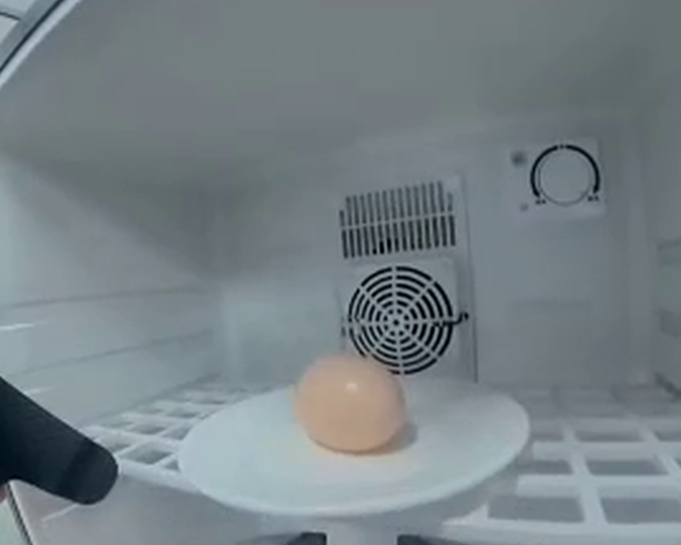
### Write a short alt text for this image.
An egg-like object on a white disc inside a pale, fridge-like compartment.

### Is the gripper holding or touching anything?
No object can be seen in the gripper's grasp.

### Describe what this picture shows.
A smooth, peach-coloured, egg-like object rests on a round white surface inside what looks like a fridge, with vents and a dial on the back wall and a dark gripper finger at the left edge.

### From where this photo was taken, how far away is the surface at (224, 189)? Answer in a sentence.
Its depth is about 33.6 cm.

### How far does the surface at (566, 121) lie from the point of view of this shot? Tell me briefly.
Close to 22.9 cm.

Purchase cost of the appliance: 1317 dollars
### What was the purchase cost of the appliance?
The appliance cost 1317 dollars.

